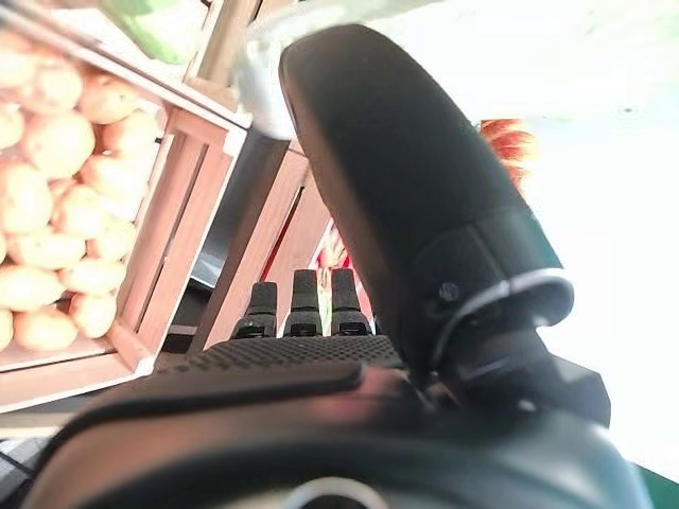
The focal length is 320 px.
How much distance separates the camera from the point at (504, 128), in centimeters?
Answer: 50.3 centimeters
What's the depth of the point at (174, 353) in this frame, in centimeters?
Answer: 52.9 centimeters
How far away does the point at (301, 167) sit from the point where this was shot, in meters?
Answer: 0.420 meters
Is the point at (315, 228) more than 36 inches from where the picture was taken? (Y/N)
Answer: N
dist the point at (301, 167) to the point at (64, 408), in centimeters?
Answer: 43.5 centimeters
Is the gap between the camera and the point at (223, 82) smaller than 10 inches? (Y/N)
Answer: N
